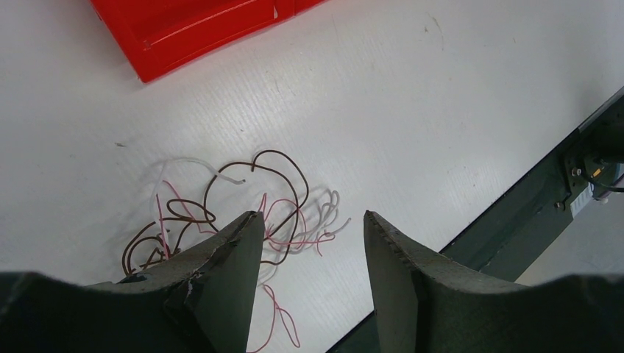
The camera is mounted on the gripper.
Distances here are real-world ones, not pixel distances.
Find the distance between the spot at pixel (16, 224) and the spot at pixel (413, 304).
26.4 centimetres

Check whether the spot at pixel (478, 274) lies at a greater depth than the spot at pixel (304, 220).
no

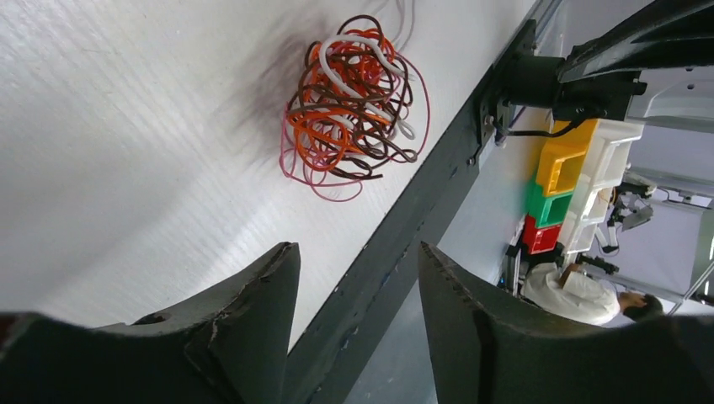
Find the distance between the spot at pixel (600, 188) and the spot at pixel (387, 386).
66.7 centimetres

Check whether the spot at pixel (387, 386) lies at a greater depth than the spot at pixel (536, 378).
yes

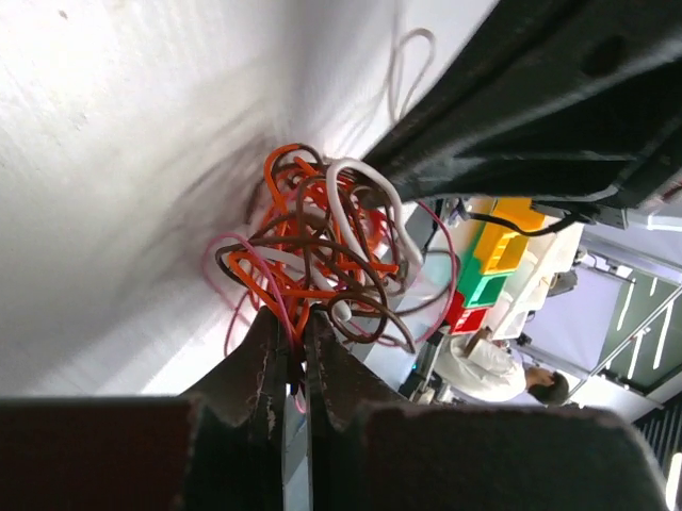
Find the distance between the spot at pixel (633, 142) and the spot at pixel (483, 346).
324.0 centimetres

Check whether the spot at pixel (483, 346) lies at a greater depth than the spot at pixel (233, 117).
yes

